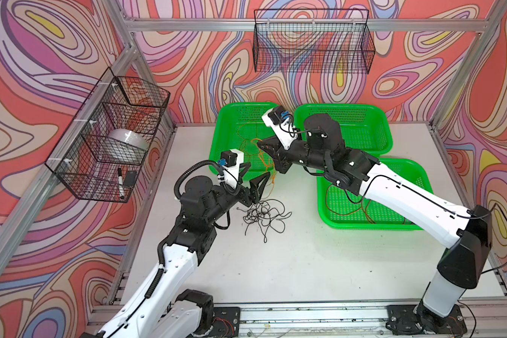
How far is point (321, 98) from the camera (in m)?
1.192
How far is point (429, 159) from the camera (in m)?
1.127
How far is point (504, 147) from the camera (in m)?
0.871
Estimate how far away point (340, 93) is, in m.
1.176
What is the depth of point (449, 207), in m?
0.472
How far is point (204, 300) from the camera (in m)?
0.654
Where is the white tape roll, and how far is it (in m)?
(132, 144), 0.715 m
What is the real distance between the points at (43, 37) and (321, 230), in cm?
89.4
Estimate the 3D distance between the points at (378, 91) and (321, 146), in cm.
73.5
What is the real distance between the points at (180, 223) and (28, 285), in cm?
33.3
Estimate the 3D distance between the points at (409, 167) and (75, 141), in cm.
98.7
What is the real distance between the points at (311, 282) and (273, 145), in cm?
46.4
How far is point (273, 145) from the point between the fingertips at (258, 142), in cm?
7.4
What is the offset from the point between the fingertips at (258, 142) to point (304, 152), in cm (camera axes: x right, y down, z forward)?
11.2, 2.4, -9.5
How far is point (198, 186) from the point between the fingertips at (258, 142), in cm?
18.9
